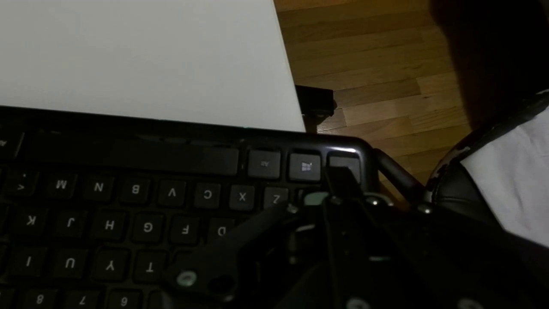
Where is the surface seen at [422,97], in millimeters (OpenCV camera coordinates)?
(490, -196, 1059)

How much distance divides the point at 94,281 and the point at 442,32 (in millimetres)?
1290

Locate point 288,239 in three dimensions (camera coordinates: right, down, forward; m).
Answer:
(0.004, 0.032, 0.119)

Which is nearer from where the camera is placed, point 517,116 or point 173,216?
point 173,216

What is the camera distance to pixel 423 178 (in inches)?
39.04

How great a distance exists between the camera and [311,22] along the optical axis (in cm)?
108.3

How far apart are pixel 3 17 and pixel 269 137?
7.40 inches

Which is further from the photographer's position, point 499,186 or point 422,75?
point 422,75

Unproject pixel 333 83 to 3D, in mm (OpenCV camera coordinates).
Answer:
(188, -239, 1043)

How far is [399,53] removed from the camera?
1091 mm

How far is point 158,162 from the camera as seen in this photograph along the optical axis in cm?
17.5

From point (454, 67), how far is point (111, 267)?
1228 millimetres

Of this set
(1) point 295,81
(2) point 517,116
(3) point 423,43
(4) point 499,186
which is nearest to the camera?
(4) point 499,186

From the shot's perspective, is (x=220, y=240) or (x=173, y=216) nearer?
(x=220, y=240)

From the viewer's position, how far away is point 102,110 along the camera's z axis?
19.6cm

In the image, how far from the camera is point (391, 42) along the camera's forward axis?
1.097 meters

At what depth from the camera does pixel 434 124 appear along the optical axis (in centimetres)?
103.9

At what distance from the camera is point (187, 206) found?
0.172 meters

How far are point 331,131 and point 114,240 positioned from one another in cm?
89.2

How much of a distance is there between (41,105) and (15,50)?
4.1cm

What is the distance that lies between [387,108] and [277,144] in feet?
3.074

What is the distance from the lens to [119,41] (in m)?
0.207

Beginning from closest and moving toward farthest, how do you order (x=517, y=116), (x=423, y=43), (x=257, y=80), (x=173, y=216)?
(x=173, y=216)
(x=257, y=80)
(x=517, y=116)
(x=423, y=43)
